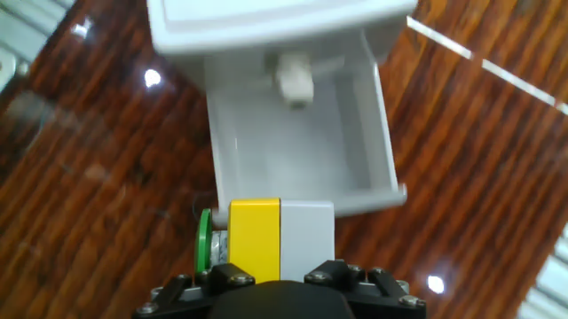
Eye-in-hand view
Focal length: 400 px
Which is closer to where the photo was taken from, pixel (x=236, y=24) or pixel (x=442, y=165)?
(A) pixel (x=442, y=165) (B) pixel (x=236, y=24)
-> B
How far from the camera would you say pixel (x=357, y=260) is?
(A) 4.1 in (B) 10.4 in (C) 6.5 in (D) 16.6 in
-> D
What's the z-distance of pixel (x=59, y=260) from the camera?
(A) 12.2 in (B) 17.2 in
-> B
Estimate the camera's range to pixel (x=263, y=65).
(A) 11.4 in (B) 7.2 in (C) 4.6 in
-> A
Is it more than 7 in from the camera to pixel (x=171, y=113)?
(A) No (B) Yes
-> B
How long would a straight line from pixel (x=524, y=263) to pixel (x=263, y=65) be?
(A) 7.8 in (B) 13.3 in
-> B
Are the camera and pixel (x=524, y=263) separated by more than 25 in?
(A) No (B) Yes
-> A
